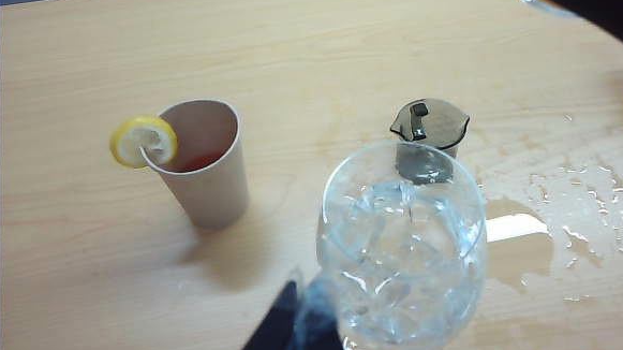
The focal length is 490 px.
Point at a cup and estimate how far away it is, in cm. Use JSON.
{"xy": [205, 174], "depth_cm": 35.2}
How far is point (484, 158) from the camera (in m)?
0.461
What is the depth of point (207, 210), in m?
0.394
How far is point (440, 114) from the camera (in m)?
0.439
